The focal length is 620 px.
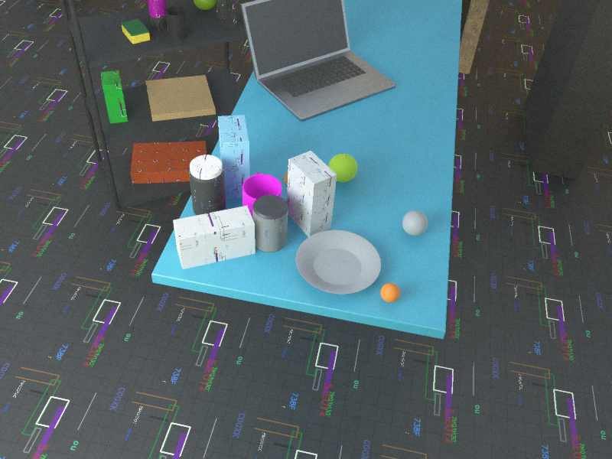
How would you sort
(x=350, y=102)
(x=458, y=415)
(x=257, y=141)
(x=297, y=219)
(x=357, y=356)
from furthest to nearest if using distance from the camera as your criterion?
(x=357, y=356)
(x=458, y=415)
(x=350, y=102)
(x=257, y=141)
(x=297, y=219)

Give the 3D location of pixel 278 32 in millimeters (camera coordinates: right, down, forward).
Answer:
(-79, -574, 1800)

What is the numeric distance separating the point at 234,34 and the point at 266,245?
112.9 centimetres

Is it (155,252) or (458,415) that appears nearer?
(458,415)

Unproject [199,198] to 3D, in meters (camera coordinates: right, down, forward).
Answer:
(-0.235, -0.068, 1.359)

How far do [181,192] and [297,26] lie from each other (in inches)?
38.35

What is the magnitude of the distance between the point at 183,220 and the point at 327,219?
1.045ft

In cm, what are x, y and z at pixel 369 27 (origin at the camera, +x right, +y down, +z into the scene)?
(21.4, -68.6, 209.3)

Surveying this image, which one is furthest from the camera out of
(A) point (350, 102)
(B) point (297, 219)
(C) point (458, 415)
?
(C) point (458, 415)

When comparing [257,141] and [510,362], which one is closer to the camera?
[257,141]

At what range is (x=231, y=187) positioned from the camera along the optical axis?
143.3 centimetres

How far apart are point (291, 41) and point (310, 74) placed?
11.0 centimetres

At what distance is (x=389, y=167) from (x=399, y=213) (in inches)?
6.61

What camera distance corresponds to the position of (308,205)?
1.326 metres

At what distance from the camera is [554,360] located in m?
2.066

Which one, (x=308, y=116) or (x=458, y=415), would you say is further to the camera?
(x=458, y=415)

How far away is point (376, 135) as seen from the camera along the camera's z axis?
1.665 m

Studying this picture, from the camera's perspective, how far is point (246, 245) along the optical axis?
1.315 m

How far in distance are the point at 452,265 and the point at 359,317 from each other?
1179mm

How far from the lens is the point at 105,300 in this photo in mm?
2142

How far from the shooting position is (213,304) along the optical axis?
2155mm

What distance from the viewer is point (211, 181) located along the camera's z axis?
4.349ft

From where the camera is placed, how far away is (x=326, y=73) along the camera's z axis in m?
1.850
